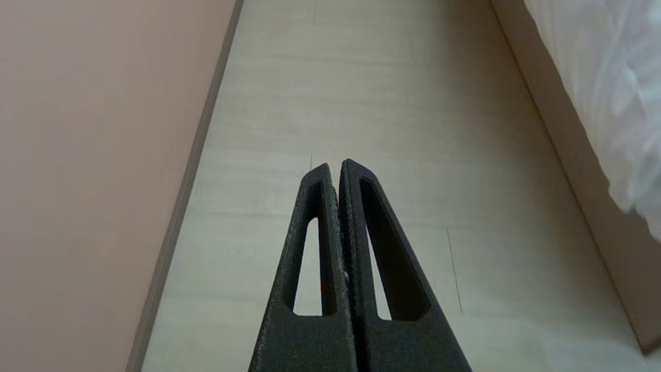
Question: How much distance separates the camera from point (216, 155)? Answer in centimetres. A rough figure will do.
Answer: The depth is 105 cm.

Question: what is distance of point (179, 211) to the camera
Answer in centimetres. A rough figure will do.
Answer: It's roughly 89 cm from the lens.

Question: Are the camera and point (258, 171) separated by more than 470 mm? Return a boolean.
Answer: true

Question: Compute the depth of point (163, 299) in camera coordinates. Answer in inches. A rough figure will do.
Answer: Close to 32 in.

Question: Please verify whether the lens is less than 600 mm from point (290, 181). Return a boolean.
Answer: false

